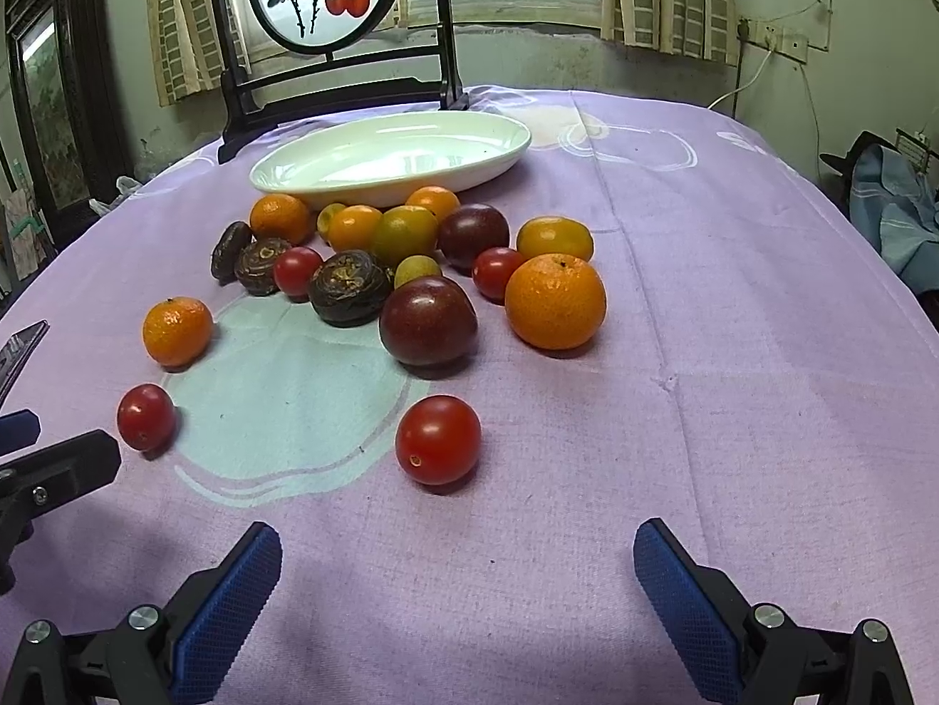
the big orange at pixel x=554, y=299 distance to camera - 17.5 cm
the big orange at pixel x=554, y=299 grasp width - 4.4 cm
